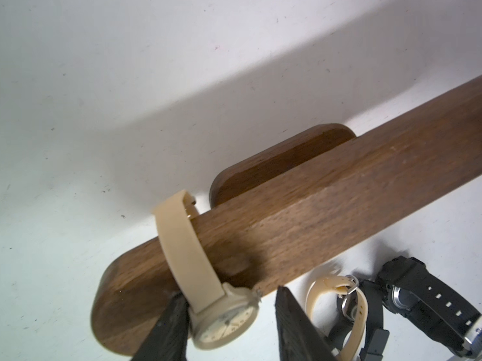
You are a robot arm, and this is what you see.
Determine how far the end effector tips are from the beige watch at pixel (224, 316). In m, please. Answer: Something like 0.016 m.
